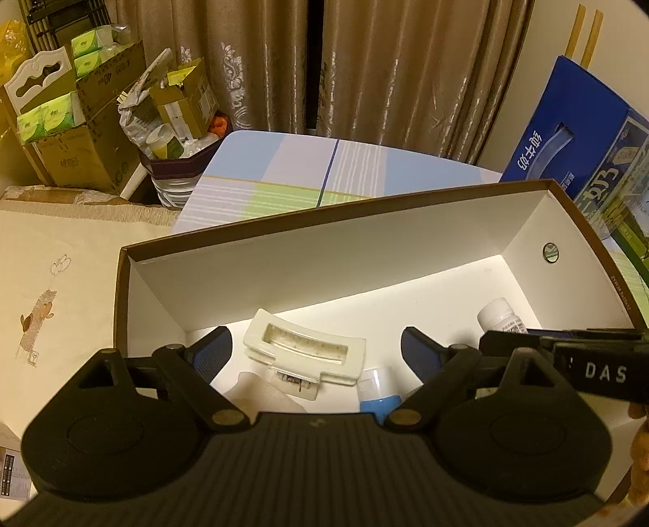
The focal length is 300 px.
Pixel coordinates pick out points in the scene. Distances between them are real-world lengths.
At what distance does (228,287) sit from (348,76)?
1.188 m

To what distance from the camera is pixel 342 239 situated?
0.187 m

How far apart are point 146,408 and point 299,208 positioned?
11.12 inches

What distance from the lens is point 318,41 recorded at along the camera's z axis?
3.259ft

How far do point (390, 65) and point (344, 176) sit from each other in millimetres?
977

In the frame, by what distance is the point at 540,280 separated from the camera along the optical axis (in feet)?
0.810

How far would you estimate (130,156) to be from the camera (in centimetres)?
80.7

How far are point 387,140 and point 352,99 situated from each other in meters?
0.256

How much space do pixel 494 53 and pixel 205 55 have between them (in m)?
1.231

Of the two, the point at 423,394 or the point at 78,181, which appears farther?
the point at 78,181

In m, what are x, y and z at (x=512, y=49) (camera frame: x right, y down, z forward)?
(0.744, -0.795, 0.768)

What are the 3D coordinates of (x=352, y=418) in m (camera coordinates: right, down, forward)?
(0.008, 0.036, 0.061)

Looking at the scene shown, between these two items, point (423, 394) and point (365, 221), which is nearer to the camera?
point (423, 394)

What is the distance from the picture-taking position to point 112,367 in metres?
0.072

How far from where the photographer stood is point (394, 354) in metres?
0.233

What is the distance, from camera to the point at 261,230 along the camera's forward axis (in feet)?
0.529

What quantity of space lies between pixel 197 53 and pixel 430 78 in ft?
3.364

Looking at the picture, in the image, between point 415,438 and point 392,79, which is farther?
point 392,79

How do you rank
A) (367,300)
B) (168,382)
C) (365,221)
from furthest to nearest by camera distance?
1. (367,300)
2. (365,221)
3. (168,382)

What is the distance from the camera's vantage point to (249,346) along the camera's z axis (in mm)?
206

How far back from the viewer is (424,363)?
0.369 ft

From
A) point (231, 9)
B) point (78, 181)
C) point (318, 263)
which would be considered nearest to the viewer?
point (318, 263)

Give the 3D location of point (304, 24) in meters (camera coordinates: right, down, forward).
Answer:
(-0.050, -0.889, 0.907)
